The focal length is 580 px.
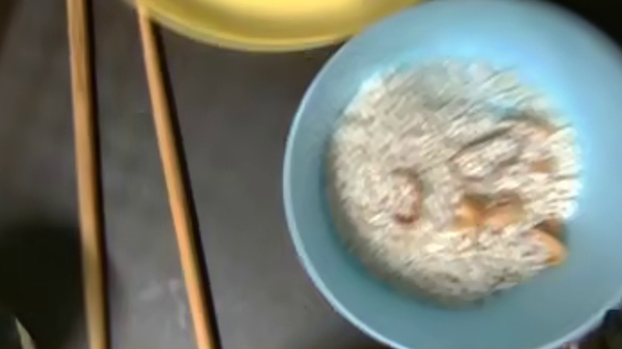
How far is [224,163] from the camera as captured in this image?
243 millimetres

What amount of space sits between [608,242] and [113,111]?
197mm

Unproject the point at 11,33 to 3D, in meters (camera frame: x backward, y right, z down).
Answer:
(-0.247, -0.130, -0.062)

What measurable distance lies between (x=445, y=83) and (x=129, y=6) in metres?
0.134

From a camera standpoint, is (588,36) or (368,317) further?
(368,317)

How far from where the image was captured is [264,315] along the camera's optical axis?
0.249 metres

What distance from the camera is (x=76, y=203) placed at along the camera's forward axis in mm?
252

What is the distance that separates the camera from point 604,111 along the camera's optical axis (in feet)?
0.640

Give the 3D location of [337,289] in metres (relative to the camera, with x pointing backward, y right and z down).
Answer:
(-0.217, 0.010, 0.042)

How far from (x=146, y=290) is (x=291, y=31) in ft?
0.418

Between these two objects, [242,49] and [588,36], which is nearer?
[588,36]

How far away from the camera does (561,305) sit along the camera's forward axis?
209 millimetres

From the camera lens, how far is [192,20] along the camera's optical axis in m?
0.225

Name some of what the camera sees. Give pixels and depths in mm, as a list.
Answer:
- dark brown serving tray [287,346]: 249 mm

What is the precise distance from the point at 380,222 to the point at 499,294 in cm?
5.1

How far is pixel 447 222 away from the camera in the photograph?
0.737ft

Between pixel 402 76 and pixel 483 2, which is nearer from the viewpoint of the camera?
pixel 483 2

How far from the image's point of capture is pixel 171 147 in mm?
244
